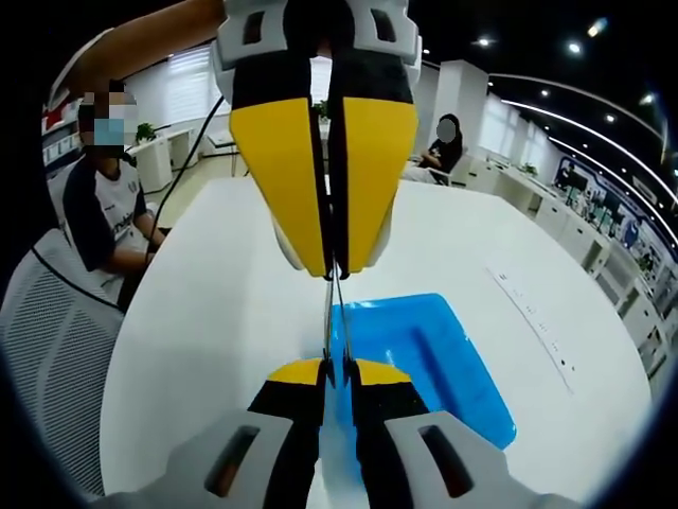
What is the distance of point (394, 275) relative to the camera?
309 millimetres

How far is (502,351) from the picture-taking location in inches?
8.31

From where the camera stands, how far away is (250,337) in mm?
205

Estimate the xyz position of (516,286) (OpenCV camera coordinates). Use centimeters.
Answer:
(32.3, 5.0, 31.7)

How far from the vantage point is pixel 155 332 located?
178 millimetres

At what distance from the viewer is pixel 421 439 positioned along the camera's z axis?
0.046 metres

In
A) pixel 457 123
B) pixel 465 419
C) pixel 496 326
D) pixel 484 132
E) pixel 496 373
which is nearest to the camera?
pixel 465 419

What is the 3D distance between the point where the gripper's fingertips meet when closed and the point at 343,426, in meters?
0.079

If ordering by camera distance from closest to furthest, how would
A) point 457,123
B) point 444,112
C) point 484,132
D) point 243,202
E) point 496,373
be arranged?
1. point 496,373
2. point 243,202
3. point 457,123
4. point 444,112
5. point 484,132

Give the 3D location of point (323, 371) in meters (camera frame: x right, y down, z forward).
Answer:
(-0.008, 0.050, 0.091)

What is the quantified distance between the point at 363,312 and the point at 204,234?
11.97 inches

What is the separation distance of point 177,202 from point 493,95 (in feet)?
18.944

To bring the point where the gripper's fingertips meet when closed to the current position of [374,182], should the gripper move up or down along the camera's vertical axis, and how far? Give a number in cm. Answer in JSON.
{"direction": "up", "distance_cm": 8.1}

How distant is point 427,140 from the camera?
3.573 metres

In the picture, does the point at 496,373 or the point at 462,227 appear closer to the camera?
the point at 496,373

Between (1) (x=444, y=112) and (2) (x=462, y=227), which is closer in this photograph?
(2) (x=462, y=227)

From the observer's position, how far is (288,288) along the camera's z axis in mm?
266

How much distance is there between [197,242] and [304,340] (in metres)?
0.250

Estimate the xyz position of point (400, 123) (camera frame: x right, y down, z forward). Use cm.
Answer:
(1.6, -3.6, 4.9)

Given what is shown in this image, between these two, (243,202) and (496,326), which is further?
(243,202)

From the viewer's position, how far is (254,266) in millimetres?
290

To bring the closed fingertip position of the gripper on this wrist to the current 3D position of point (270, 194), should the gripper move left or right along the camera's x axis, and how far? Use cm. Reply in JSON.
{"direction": "left", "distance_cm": 2.1}

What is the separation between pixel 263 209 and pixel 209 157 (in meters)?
4.392

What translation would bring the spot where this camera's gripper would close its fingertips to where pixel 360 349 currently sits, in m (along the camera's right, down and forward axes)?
(0.016, 0.026, 0.082)

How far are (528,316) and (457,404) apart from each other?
0.222 m

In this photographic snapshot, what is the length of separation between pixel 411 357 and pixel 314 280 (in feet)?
0.496

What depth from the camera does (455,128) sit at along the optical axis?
1666 millimetres
